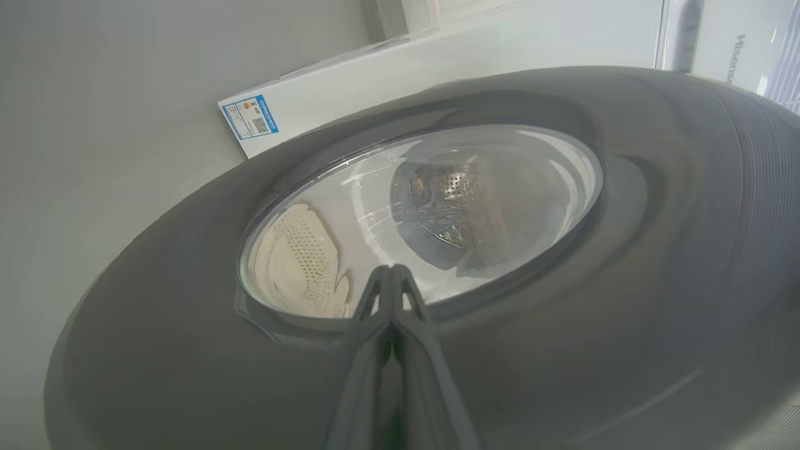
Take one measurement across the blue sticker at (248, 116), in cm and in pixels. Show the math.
Real span ≈ 6.9 cm
Opposite edges: (243, 99), (254, 136)
Span in pixels = √((254 − 243)² + (136 − 99)²) = 39 px
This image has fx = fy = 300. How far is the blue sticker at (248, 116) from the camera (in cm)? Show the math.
Distance = focal length × real span ÷ span in pixels = 300 × 6.9 ÷ 39 = 53.1 cm
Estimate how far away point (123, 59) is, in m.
0.454
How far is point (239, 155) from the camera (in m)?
0.639
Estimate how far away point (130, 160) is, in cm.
45.9
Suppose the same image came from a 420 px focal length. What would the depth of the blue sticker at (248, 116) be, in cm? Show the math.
Distance = focal length × real span ÷ span in pixels = 420 × 6.9 ÷ 39 = 74.3 cm
